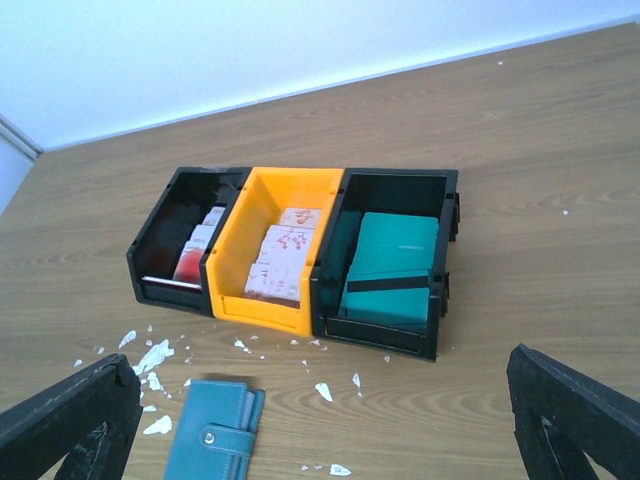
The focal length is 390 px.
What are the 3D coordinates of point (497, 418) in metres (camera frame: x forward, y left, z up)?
(0.329, -0.149, -0.150)

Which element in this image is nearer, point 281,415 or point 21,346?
point 281,415

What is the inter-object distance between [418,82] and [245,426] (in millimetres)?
529

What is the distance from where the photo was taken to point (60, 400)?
70mm

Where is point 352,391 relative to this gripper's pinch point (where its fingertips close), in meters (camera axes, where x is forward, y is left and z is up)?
(0.281, -0.029, -0.112)

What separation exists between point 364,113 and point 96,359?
0.502 metres

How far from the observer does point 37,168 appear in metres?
0.811

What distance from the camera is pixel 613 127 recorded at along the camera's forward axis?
45.3 cm

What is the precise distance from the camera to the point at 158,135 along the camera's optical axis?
74.0 cm

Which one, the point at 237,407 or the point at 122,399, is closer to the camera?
the point at 122,399

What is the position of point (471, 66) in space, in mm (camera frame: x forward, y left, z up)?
(587, -227, 265)

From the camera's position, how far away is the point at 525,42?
0.582 metres

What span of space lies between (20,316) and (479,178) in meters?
0.672

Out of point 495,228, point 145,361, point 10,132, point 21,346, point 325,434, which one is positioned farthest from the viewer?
point 10,132

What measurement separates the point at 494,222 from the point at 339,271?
182 millimetres

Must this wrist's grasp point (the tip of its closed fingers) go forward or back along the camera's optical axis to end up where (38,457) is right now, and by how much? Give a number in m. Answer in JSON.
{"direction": "back", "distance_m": 0.033}

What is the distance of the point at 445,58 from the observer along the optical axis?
61.9cm

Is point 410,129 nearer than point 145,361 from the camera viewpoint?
No

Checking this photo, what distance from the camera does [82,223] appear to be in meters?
0.654

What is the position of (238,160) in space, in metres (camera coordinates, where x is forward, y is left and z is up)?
(0.624, 0.132, 0.129)

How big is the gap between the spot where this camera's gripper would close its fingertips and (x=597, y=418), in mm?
55

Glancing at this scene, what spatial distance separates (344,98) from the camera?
632mm

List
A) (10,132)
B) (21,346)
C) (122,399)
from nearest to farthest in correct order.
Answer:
(122,399) → (21,346) → (10,132)

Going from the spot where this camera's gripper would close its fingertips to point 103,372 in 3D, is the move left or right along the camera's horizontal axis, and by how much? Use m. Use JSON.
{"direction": "left", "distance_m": 0.046}

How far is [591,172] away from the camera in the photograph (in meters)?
0.429

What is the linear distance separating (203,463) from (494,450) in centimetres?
25.8

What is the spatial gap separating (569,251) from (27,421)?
441mm
